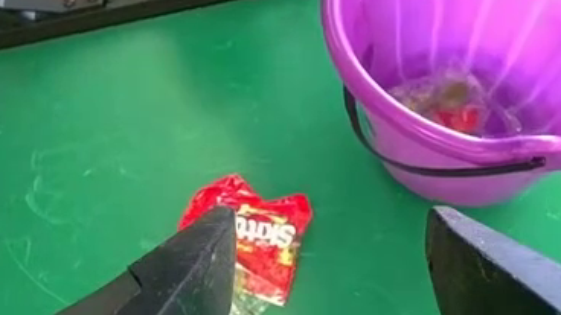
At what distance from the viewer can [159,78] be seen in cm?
39.4

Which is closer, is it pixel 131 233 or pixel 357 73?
pixel 357 73

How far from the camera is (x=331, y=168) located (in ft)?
1.116

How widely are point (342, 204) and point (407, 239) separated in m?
0.047

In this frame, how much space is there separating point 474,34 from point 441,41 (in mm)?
22

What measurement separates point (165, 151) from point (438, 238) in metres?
0.288

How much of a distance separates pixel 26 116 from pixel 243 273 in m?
0.221

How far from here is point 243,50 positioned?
39.5 cm

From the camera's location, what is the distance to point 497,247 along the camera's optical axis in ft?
0.273

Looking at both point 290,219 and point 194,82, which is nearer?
point 290,219

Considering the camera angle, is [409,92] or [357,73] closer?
[357,73]

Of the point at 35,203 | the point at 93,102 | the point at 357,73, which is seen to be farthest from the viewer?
the point at 93,102

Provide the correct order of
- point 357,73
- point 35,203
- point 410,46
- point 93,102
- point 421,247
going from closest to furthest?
1. point 357,73
2. point 421,247
3. point 410,46
4. point 35,203
5. point 93,102

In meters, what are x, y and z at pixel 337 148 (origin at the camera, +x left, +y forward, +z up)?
(-0.040, 0.346, 0.006)

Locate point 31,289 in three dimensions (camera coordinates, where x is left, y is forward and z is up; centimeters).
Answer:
(16.2, 32.7, -8.6)

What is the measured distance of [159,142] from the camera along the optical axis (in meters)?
0.366

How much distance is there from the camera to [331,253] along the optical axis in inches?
12.36

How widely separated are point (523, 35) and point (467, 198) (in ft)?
0.378

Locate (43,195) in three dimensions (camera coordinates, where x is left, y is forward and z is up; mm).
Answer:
(169, 358, -27)

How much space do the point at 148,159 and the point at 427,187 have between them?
0.196m

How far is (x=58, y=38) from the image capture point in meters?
0.426

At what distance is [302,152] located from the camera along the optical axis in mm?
348

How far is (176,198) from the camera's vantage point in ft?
1.130
